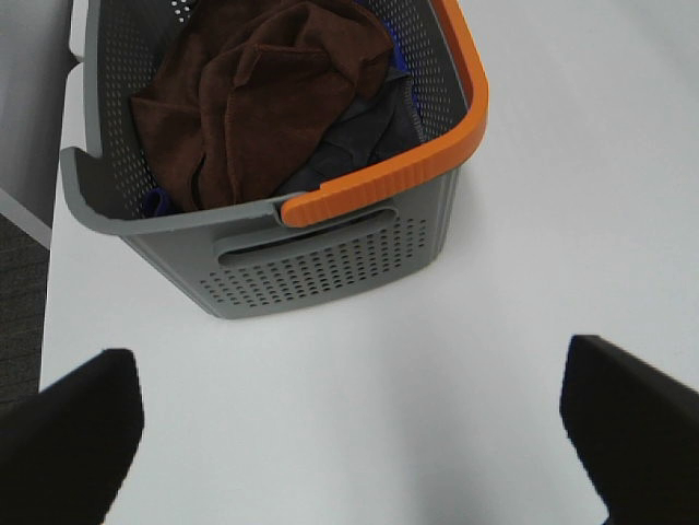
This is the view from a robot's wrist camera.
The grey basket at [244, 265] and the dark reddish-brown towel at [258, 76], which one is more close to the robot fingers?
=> The grey basket.
